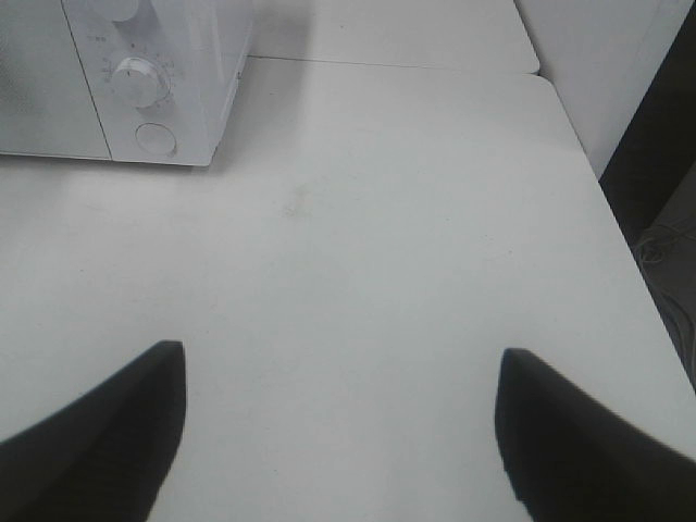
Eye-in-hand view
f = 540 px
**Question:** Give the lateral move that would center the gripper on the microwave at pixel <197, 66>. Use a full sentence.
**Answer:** Lining my fingers up with the microwave at pixel <197, 66> takes a sideways move of 11.8 cm to the left.

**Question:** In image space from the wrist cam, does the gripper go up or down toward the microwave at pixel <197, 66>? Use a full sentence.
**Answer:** For pointing at the microwave at pixel <197, 66>, the required shift in the wrist image is up.

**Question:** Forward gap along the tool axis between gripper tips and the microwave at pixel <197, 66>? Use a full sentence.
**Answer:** For the fingertips to be even with the microwave at pixel <197, 66>, the arm must advance 37.8 cm.

